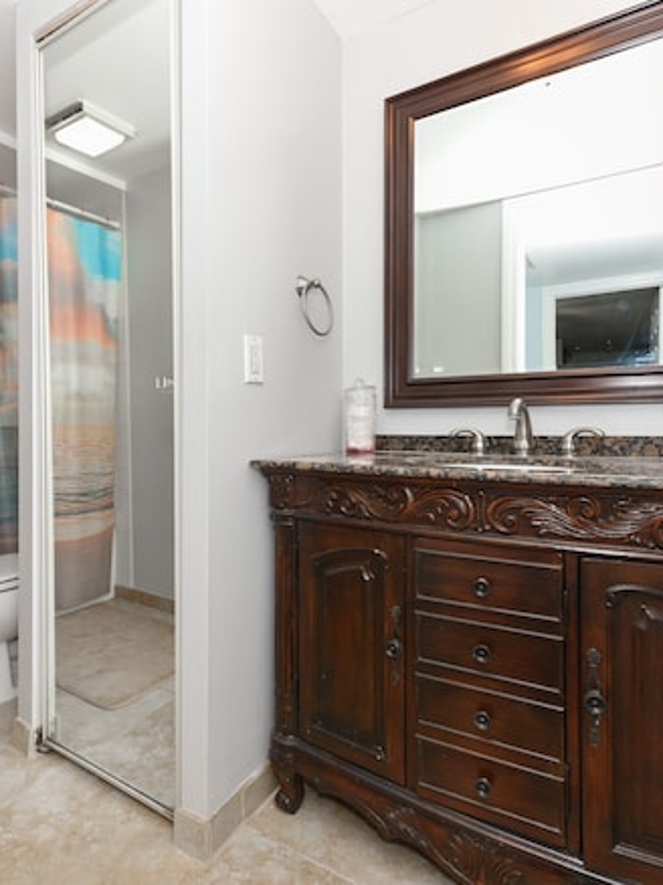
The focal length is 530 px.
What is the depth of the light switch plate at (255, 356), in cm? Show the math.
Edges: (253, 335), (254, 384)
Actual size ≈ 13.4 cm
Size in the image = √((254 − 253)² + (384 − 335)²) = 49 px
Depth = focal length × actual size ÷ size in the image = 530 × 13.4 ÷ 49 = 144.9 cm
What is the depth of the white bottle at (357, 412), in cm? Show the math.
Edges: (360, 379), (359, 455)
Actual size ≈ 24.1 cm
Size in the image = √((360 − 359)² + (455 − 379)²) = 76 px
Depth = focal length × actual size ÷ size in the image = 530 × 24.1 ÷ 76 = 168.1 cm
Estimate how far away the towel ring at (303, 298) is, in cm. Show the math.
Edges: (304, 275), (324, 338)
Actual size ≈ 20.9 cm
Size in the image = √((324 − 304)² + (338 − 275)²) = 66 px
Depth = focal length × actual size ÷ size in the image = 530 × 20.9 ÷ 66 = 167.8 cm
